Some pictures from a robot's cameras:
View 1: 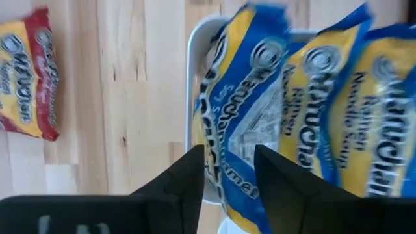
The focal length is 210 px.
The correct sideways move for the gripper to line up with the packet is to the left.
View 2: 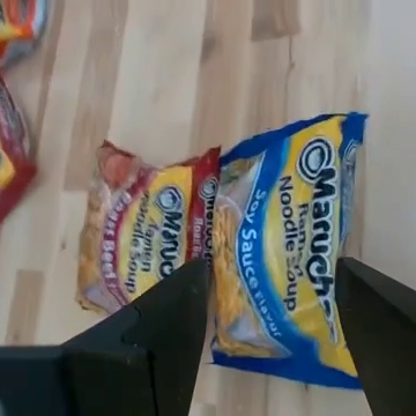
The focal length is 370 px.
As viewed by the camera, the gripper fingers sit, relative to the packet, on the left.
